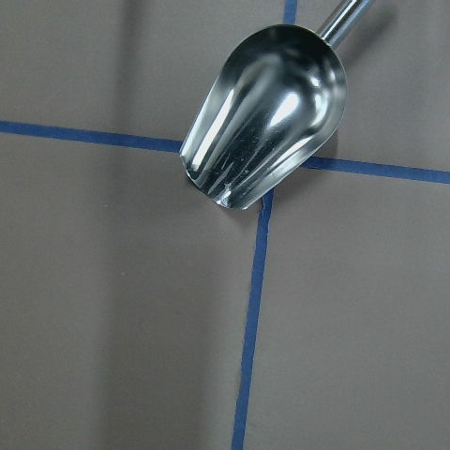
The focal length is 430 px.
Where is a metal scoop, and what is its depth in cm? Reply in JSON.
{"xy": [273, 107], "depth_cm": 33.6}
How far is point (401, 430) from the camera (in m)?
0.362
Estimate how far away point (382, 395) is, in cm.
36.1
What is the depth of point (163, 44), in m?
0.360
